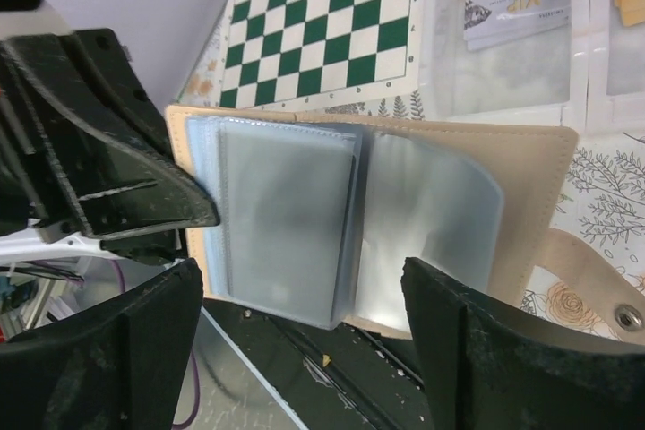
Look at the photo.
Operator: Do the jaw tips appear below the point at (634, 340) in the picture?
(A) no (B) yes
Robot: A
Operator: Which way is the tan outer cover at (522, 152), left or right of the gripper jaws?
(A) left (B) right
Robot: B
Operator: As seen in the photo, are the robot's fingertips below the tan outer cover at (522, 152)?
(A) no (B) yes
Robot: B
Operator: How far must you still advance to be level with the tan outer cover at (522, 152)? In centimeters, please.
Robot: 2.2 cm
